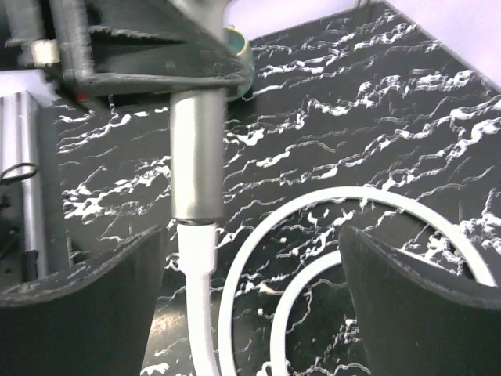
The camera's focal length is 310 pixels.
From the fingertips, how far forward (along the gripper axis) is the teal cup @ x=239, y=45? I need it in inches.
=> 16.3 in
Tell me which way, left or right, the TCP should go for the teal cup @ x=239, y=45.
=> Left
